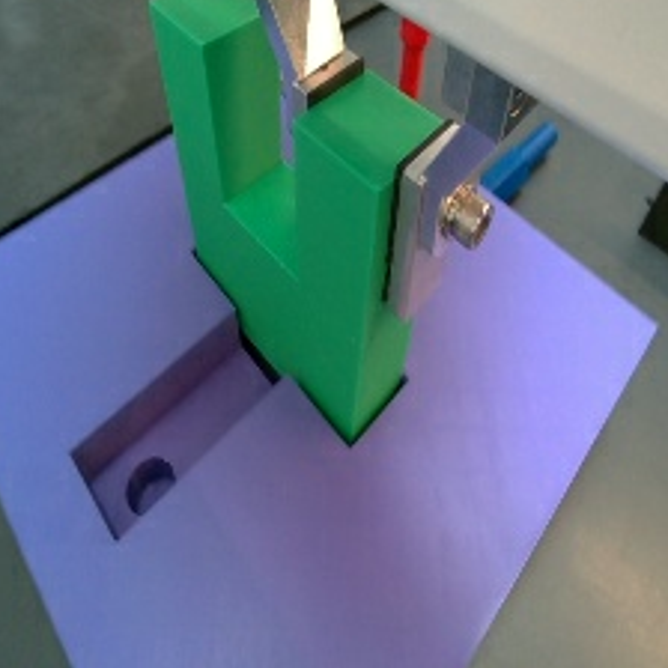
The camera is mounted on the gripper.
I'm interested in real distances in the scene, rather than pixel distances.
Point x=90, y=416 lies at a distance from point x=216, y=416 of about 0.05 meters.
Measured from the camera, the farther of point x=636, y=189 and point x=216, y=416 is point x=636, y=189.
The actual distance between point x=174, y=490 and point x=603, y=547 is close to 0.19 meters.
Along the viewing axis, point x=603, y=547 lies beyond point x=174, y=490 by 0.05 meters.
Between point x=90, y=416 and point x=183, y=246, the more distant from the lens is point x=183, y=246.
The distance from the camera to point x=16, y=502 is 0.16 meters.
